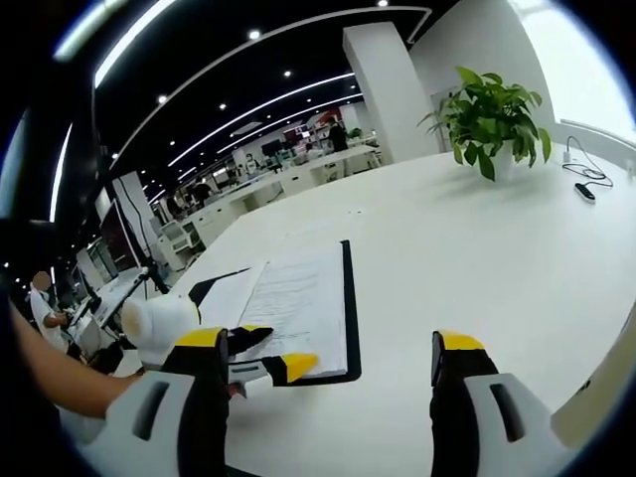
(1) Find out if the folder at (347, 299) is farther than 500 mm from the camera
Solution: No
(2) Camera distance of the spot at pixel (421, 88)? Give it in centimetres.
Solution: 202.1 cm, roughly.
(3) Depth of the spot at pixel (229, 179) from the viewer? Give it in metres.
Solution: Approximately 5.236 m.
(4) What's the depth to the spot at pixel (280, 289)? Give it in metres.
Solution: It's roughly 0.374 m from the lens.
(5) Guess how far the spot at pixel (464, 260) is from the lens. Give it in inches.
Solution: Depth: 10.9 in.
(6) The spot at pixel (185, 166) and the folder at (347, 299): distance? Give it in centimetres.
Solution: Around 673.5 cm.
